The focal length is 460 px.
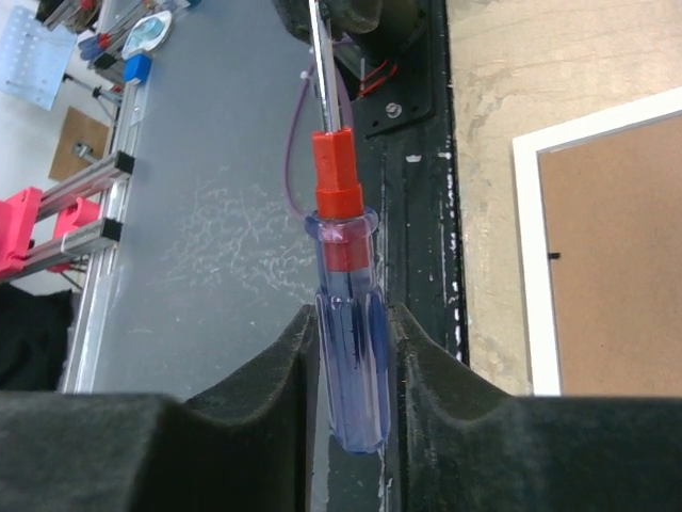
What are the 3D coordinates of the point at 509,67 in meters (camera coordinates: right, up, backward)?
(0.134, 0.149, -0.362)

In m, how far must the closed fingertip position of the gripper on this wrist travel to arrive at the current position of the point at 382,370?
0.021

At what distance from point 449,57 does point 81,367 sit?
1.939ft

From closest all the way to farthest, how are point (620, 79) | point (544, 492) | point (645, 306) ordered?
point (544, 492) < point (645, 306) < point (620, 79)

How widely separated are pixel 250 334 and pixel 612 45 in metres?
0.379

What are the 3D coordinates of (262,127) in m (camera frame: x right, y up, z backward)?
(-0.089, 0.146, -0.532)

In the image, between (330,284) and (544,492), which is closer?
(544,492)

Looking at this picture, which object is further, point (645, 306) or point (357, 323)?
point (645, 306)

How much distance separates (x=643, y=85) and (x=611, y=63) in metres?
0.030

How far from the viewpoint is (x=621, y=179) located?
0.279 metres

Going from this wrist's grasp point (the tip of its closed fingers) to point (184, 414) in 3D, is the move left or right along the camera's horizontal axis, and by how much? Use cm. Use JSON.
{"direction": "left", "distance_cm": 1.8}

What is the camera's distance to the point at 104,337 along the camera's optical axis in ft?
2.034

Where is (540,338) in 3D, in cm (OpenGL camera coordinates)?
(12.5, -5.2, -28.2)

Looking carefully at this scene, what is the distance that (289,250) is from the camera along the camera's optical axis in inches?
17.69

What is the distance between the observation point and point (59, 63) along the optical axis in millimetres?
2287

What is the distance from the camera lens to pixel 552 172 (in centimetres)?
30.8

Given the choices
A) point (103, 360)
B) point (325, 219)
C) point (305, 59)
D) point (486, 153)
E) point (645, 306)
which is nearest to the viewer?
point (325, 219)

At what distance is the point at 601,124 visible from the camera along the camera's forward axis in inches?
11.61

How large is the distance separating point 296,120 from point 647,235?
0.352m

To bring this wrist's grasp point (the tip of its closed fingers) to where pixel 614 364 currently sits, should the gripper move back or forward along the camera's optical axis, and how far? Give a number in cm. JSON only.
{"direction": "forward", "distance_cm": 10.5}

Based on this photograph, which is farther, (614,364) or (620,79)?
(620,79)

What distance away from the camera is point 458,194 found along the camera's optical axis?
1.189 feet

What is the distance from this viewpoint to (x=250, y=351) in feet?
1.451

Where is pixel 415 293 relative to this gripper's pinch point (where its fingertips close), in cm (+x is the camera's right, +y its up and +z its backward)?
(5.3, -1.1, -20.5)

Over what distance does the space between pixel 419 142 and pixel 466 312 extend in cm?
15.3

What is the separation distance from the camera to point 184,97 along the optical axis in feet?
2.195
